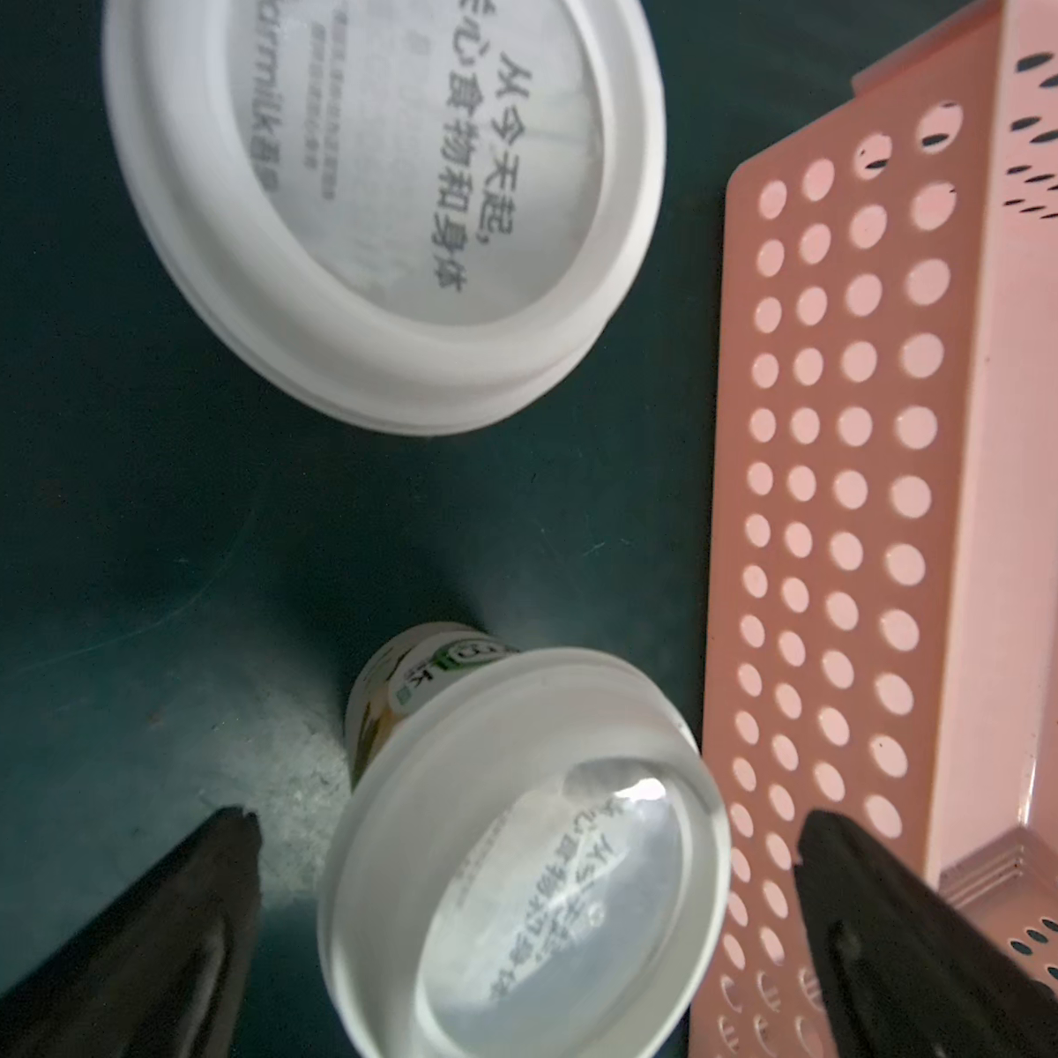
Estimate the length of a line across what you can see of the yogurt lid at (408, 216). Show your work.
Actual size ≈ 6.6 cm
Opposite edges: (141, 216), (655, 216)
Size in pixels = 655 − 141 = 514 px
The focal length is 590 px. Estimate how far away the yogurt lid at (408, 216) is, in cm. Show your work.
Depth = focal length × actual size ÷ size in pixels = 590 × 6.6 ÷ 514 = 7.6 cm
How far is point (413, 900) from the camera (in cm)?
8.2
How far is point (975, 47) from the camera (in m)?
0.11
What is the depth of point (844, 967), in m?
0.09
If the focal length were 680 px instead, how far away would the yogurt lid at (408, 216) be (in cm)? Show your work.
Depth = focal length × actual size ÷ size in pixels = 680 × 6.6 ÷ 514 = 8.7 cm
